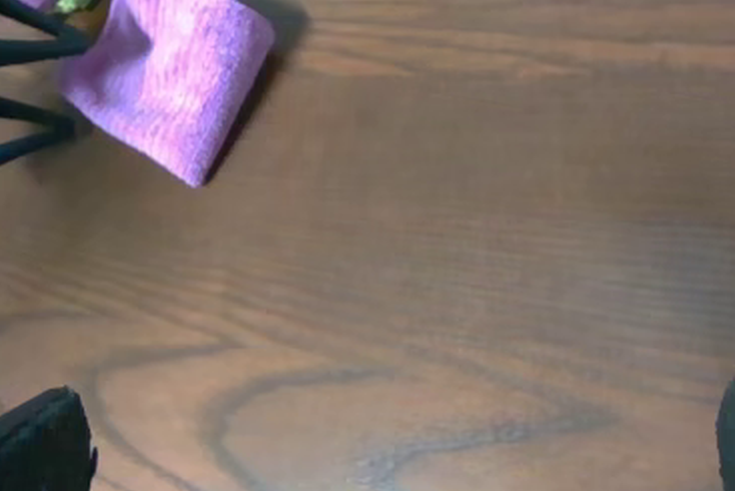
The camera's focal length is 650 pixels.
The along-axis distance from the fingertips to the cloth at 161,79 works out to 34.4 centimetres.
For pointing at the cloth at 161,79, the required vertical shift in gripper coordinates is down.
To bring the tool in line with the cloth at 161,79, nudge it left.
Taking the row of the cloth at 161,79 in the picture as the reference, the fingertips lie below it.
